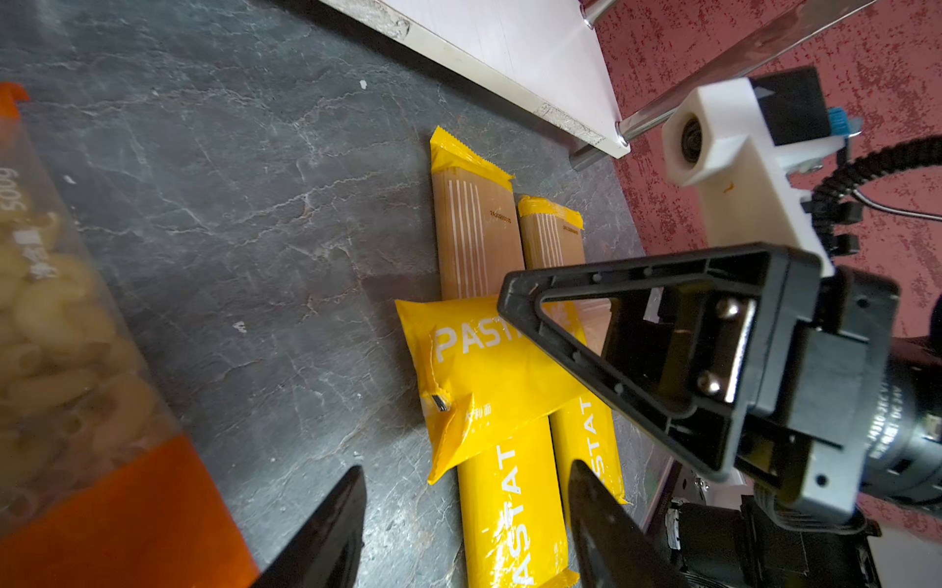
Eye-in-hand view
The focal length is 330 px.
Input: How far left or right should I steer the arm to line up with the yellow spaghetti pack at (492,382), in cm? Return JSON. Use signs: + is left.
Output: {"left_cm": -1.5}
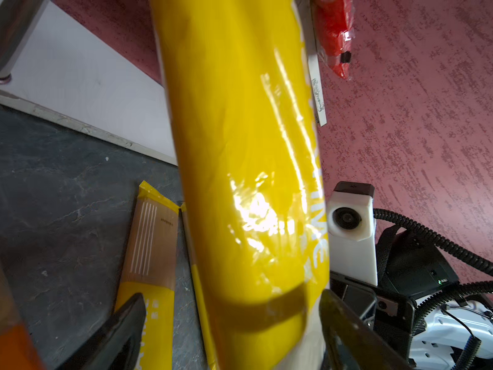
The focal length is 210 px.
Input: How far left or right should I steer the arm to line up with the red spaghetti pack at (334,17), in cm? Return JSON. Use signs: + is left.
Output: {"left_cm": -10.4}
